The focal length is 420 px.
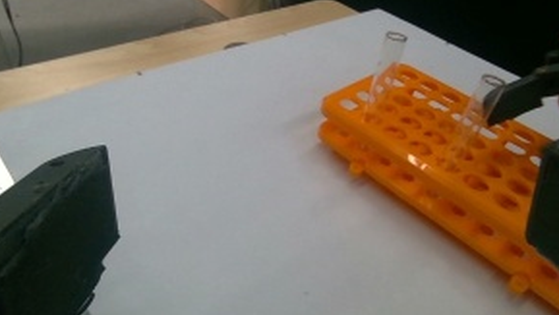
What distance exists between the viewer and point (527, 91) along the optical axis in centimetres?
27.3

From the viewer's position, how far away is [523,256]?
276 millimetres

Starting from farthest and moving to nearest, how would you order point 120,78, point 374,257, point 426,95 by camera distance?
point 120,78 → point 426,95 → point 374,257

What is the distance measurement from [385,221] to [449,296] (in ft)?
0.224

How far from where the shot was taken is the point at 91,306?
0.778ft

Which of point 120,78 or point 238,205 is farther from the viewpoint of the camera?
point 120,78

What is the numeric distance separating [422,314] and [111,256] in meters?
0.199

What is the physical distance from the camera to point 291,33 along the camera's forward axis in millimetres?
540

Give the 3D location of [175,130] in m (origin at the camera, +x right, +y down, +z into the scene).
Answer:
(-0.092, -0.024, 0.368)

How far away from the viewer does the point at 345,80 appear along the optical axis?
0.469 metres

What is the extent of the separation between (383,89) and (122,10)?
6.869ft

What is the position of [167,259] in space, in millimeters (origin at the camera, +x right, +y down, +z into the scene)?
(-72, 65, 268)

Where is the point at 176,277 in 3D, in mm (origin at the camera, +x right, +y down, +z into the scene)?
(-64, 74, 260)

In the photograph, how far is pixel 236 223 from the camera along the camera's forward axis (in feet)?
0.981

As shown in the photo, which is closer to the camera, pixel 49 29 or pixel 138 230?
pixel 138 230

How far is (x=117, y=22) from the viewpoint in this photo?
2.002 metres

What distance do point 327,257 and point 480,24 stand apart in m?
1.076

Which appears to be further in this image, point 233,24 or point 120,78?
point 233,24

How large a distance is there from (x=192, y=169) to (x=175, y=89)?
0.116m

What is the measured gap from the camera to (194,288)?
0.839ft

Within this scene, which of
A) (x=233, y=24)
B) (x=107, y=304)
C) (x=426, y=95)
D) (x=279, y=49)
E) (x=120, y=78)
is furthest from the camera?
(x=233, y=24)

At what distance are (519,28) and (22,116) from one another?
1.114 meters

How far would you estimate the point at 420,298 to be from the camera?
0.892ft
